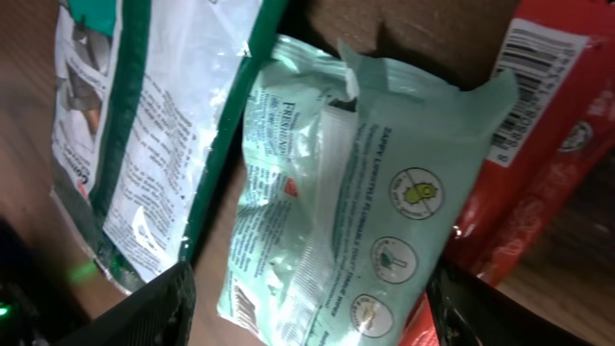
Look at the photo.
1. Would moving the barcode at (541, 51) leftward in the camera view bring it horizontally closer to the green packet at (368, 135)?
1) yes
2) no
1)
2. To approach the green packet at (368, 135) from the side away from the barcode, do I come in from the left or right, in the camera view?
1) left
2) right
1)
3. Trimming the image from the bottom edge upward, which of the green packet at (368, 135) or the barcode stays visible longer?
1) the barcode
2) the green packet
1)
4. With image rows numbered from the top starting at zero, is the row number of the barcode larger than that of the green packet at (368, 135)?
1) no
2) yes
1)
